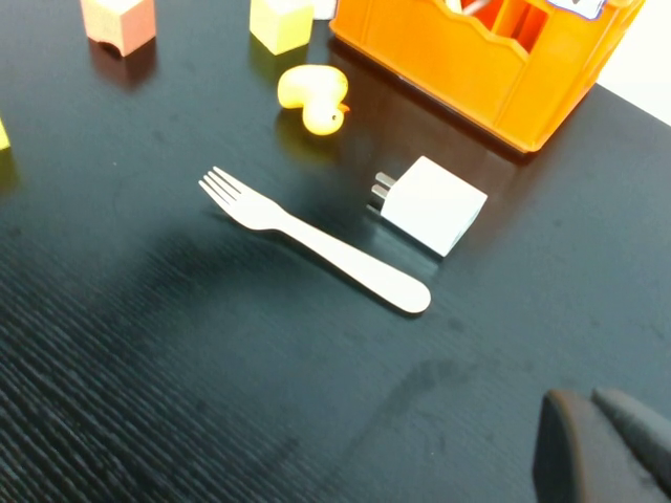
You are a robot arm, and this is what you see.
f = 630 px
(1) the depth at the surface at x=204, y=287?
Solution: around 375 millimeters
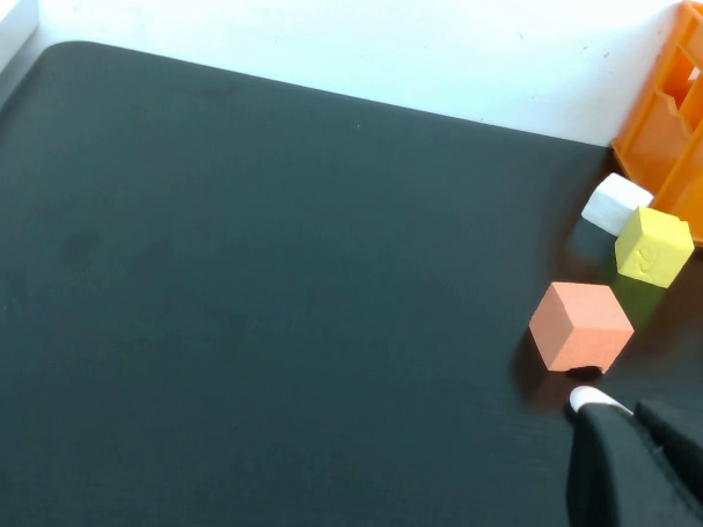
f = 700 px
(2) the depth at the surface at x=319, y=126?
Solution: around 549 millimeters
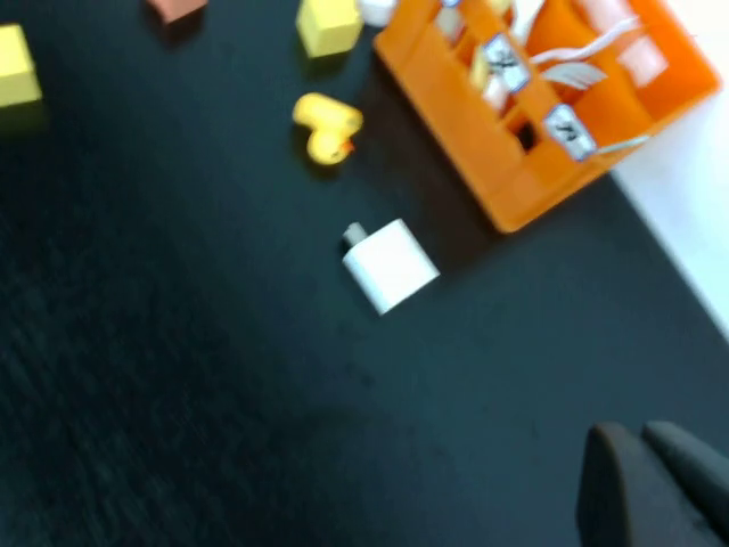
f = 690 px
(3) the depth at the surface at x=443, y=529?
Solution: around 485 millimeters
